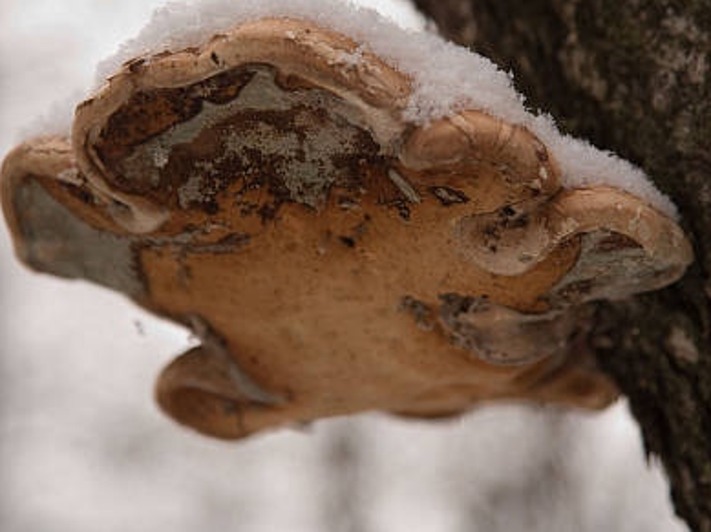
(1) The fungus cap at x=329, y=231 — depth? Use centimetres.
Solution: 24.0 cm
